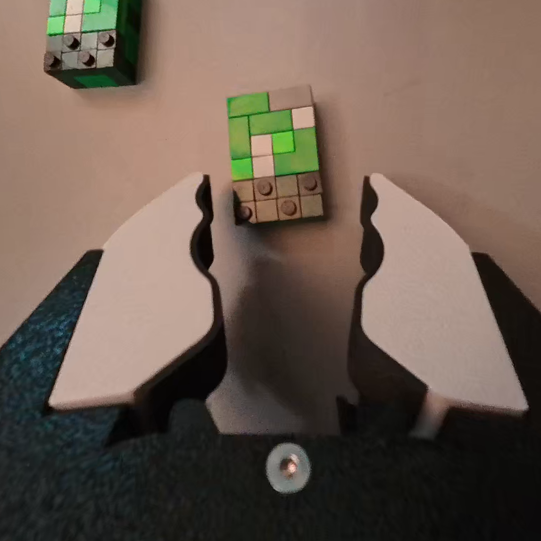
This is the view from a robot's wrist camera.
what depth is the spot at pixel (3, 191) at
0.174 metres.
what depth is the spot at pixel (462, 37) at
0.130 metres.
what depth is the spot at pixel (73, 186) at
0.167 metres.
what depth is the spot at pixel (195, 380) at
0.076 metres.
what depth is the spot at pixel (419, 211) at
0.103 metres.
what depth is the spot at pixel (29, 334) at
0.076 metres.
